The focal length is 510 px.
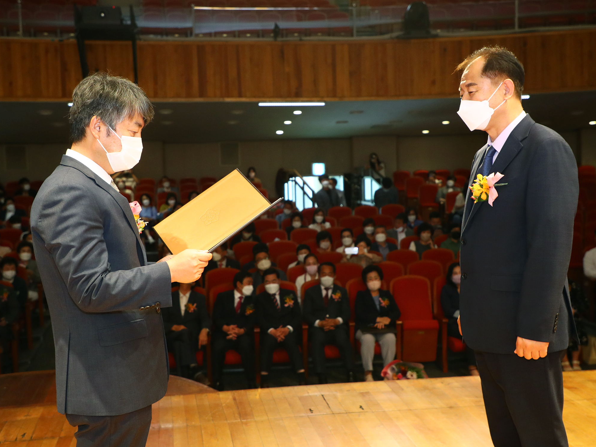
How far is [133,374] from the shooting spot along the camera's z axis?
136cm

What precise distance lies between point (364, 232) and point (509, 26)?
12.4 feet

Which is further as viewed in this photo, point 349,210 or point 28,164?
point 28,164

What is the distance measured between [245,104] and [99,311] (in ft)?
23.7

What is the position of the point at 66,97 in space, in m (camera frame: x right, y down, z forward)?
(-3.30, -1.80, 7.24)

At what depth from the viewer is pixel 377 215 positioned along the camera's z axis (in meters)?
8.46

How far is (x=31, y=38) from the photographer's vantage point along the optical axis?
7.16 meters

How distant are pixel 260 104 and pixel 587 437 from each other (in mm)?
6854

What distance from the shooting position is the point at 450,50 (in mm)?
7633

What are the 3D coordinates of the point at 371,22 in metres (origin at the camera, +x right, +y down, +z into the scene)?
(1.13, -3.07, 7.76)

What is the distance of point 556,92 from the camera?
767 centimetres

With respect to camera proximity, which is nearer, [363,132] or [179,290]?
[179,290]

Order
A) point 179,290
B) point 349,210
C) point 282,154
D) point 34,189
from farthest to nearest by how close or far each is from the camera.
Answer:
1. point 282,154
2. point 34,189
3. point 349,210
4. point 179,290

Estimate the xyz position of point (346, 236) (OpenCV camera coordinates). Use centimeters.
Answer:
(67, 17, 693)

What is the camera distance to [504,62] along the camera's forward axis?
1.63 meters

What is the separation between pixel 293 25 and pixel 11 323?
5.56 metres

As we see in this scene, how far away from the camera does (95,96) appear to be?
1.36 meters

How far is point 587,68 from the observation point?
7508 millimetres

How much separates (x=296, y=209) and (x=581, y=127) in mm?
8196

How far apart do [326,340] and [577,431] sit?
240 centimetres

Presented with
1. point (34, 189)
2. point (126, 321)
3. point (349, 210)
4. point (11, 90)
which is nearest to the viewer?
point (126, 321)

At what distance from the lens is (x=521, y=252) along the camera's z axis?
5.08 ft

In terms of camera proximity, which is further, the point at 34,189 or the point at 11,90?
the point at 34,189
